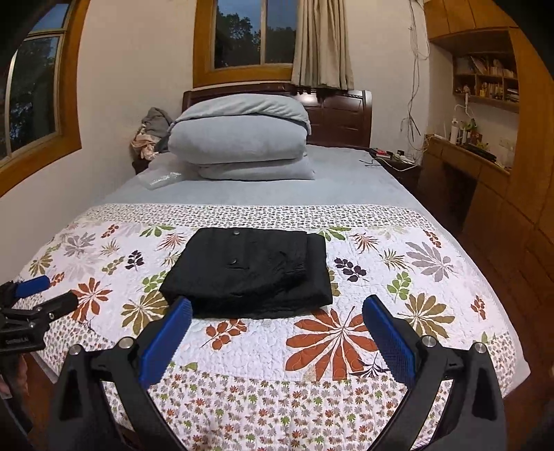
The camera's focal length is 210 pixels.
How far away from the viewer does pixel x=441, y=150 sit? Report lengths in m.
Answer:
1.487 m.
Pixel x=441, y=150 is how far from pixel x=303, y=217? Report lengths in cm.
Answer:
187.1 cm.
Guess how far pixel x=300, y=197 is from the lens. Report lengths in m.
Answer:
0.876 m.
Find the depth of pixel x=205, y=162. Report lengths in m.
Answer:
1.006 m.
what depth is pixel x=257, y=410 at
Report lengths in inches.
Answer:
9.4 in.
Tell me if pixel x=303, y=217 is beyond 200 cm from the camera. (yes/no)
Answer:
No.
